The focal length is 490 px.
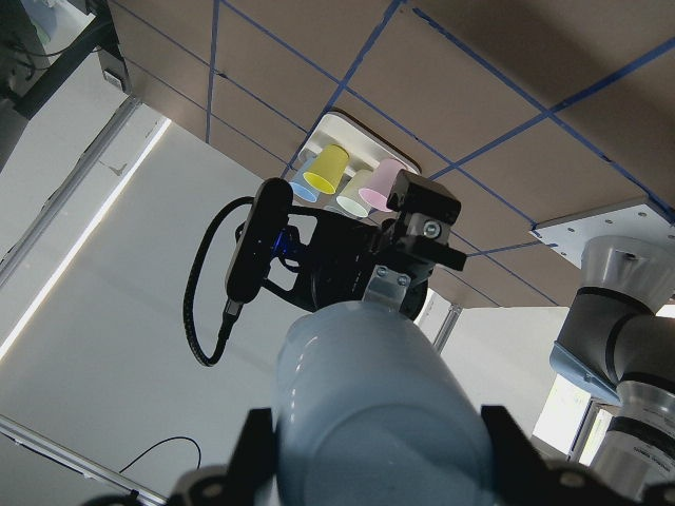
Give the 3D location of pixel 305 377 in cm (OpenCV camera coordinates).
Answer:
(-1.2, 3.9, 14.7)

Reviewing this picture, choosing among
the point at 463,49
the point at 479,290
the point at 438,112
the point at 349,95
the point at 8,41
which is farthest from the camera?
the point at 479,290

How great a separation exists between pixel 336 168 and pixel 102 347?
1.846m

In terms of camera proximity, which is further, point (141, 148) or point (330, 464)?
point (141, 148)

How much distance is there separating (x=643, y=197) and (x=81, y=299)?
7.805ft

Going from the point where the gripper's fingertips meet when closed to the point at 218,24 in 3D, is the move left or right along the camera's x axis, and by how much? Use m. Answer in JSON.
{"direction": "left", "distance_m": 0.227}

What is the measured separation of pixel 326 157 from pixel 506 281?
566 mm

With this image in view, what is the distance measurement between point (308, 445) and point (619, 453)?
0.606 m

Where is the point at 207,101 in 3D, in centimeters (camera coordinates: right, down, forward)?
(-32.8, -35.8, 117.4)

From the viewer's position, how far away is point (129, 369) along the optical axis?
2.338 metres

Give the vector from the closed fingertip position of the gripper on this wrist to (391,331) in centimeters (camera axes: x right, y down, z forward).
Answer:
(0.5, -3.3, 0.4)

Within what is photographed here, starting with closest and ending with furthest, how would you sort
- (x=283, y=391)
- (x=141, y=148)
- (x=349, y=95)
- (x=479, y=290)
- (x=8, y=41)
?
(x=283, y=391) < (x=349, y=95) < (x=8, y=41) < (x=479, y=290) < (x=141, y=148)

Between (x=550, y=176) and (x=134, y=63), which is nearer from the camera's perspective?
(x=550, y=176)

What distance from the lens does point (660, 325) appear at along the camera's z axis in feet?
2.140

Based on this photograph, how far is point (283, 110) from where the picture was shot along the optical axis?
1.008 m

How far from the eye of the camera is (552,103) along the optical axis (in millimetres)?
615

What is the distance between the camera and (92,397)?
7.526 feet

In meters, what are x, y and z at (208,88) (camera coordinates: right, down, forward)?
(-0.305, -0.366, 1.101)

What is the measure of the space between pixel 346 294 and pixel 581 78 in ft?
1.433

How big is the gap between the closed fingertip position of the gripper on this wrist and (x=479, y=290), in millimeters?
1292

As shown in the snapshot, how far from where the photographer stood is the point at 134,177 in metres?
2.448

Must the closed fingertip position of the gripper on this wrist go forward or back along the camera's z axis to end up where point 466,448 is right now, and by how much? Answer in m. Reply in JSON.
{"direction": "back", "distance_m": 0.034}

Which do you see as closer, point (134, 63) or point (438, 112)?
point (438, 112)

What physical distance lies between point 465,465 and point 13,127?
1.379 metres

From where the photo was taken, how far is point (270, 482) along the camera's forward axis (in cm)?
13.1

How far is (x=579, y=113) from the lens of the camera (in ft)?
1.986

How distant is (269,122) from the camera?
3.595 ft
